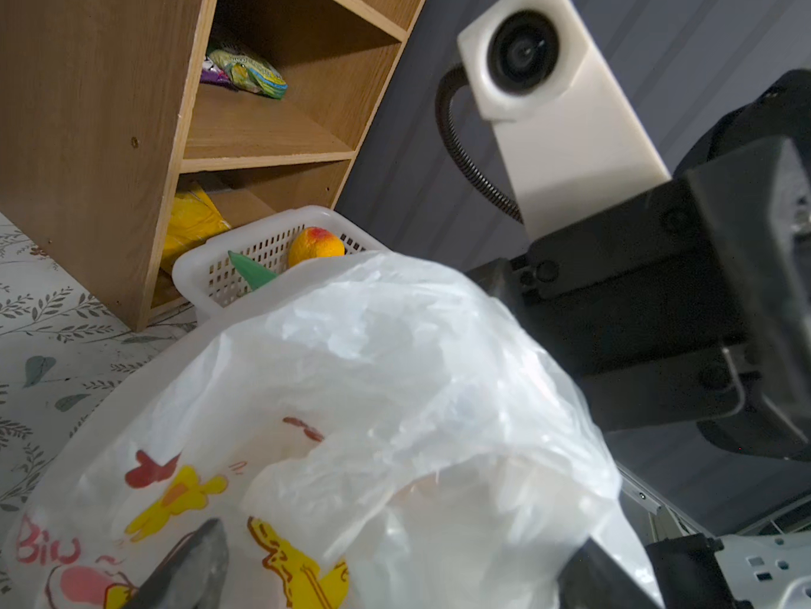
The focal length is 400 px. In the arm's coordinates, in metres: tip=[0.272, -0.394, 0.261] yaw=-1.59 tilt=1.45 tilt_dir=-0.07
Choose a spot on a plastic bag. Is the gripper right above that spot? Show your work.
Plastic bag: pixel (347, 351)
Where the gripper would land: (381, 542)
Offset right in the picture ≈ -0.022 m
Offset up in the picture ≈ 0.022 m
Picture right, in the arm's axes = (cos(yaw), sin(yaw)) = (cos(-1.59), sin(-1.59)) = (-0.019, -1.000)
Picture up, in the arm's axes = (-sin(yaw), cos(yaw)) = (1.000, -0.019)
Move = offset right × picture right + offset up × picture up = -0.022 × (-0.019, -1.000) + 0.022 × (1.000, -0.019) = (0.022, 0.022) m
Goal = tip + move = (0.272, -0.394) + (0.022, 0.022) = (0.294, -0.372) m
Distance to move = √(0.022² + 0.022²) = 0.031 m
Lined up (within 0.02 m)? 0.031 ≥ 0.02, so no
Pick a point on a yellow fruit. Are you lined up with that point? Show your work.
Yellow fruit: pixel (316, 243)
Where the gripper would land: (381, 542)
Offset right in the picture ≈ -0.023 m
Offset up in the picture ≈ 0.370 m
Picture right, in the arm's axes = (cos(yaw), sin(yaw)) = (cos(-1.59), sin(-1.59)) = (-0.019, -1.000)
Picture up, in the arm's axes = (-sin(yaw), cos(yaw)) = (1.000, -0.019)
Move = offset right × picture right + offset up × picture up = -0.023 × (-0.019, -1.000) + 0.370 × (1.000, -0.019) = (0.370, 0.016) m
Goal = tip + move = (0.272, -0.394) + (0.370, 0.016) = (0.642, -0.378) m
Distance to move = √(0.370² + 0.016²) = 0.370 m
Lined up (within 0.02 m)? 0.370 ≥ 0.02, so no
